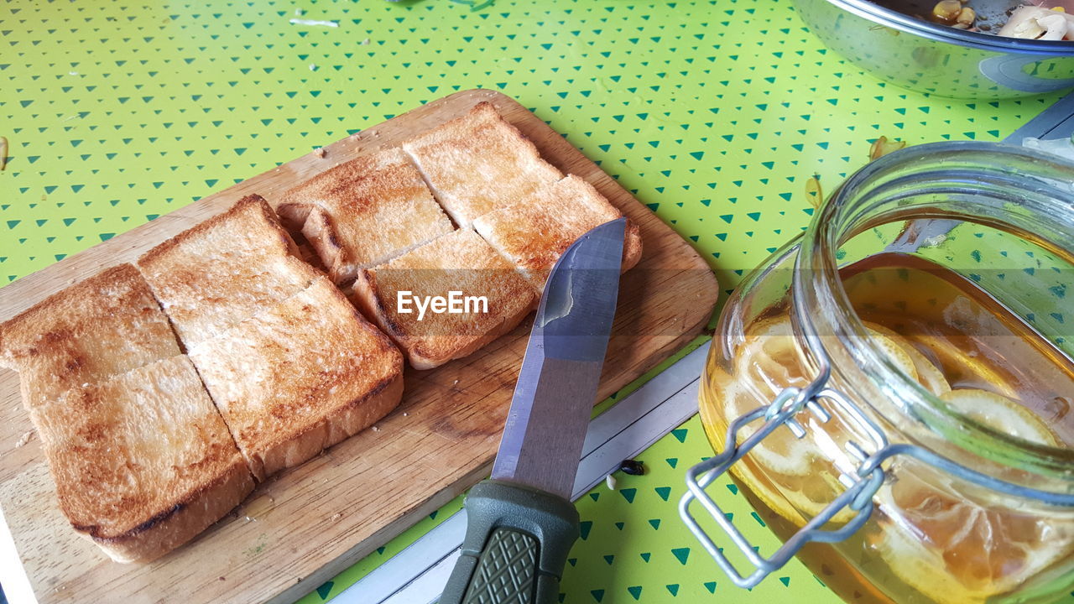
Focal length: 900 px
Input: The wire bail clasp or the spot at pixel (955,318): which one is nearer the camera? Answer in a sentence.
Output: That's the wire bail clasp.
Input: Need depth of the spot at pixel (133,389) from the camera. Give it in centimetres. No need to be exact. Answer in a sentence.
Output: The depth is 34 cm.
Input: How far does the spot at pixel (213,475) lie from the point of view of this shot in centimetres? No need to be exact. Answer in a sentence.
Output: I'd estimate 32 cm.
